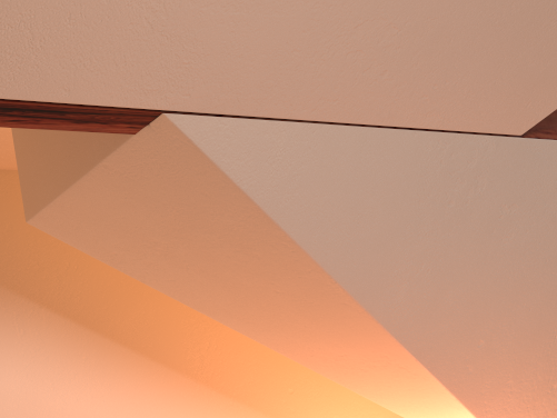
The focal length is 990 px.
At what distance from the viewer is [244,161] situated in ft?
7.21

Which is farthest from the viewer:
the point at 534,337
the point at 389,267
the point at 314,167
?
the point at 534,337

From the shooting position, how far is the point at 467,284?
2762mm

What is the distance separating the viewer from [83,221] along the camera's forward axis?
2.55 meters

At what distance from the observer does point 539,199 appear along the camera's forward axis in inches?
111

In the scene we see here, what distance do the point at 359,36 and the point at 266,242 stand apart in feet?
1.79

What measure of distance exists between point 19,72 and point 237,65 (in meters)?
0.46

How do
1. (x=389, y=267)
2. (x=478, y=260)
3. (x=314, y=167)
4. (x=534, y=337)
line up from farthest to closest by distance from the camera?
(x=534, y=337)
(x=478, y=260)
(x=389, y=267)
(x=314, y=167)

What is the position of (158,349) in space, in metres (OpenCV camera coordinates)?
(-0.41, 0.49, 3.36)

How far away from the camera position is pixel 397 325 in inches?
105

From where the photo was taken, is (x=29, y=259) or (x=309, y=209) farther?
(x=29, y=259)

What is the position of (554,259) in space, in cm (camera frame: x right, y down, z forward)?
(80, 15, 294)

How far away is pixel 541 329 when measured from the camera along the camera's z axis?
9.93 feet

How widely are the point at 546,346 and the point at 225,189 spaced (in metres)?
1.35

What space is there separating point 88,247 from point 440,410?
1.20m

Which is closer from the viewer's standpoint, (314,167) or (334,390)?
(314,167)

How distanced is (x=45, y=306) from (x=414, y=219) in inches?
51.3

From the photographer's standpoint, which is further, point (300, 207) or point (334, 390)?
point (334, 390)

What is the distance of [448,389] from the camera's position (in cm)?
288

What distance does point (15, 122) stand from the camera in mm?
1950

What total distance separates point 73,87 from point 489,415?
5.83 feet

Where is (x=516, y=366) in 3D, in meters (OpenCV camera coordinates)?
(0.72, 0.48, 3.02)

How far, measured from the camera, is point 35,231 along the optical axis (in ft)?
10.7
